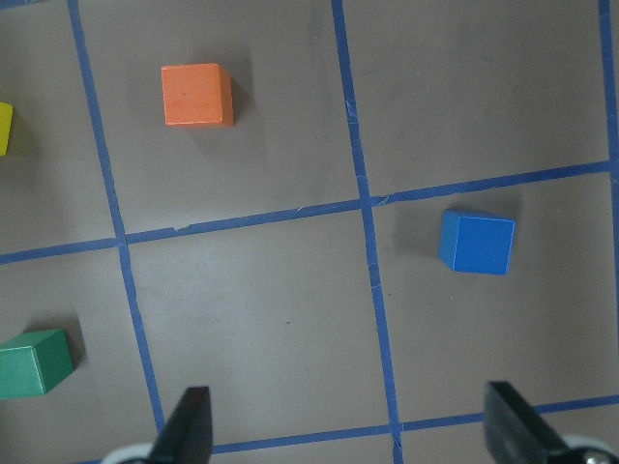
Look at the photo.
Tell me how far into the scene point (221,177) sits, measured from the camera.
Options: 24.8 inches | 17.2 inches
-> 17.2 inches
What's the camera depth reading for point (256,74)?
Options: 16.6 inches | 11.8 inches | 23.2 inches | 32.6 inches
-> 16.6 inches
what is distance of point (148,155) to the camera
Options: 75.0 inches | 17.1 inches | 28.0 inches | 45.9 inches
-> 17.1 inches
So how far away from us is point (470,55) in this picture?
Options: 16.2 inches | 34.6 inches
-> 16.2 inches
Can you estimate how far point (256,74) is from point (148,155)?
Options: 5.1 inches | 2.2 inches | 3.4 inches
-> 5.1 inches
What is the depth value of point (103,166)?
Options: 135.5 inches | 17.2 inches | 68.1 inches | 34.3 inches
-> 17.2 inches
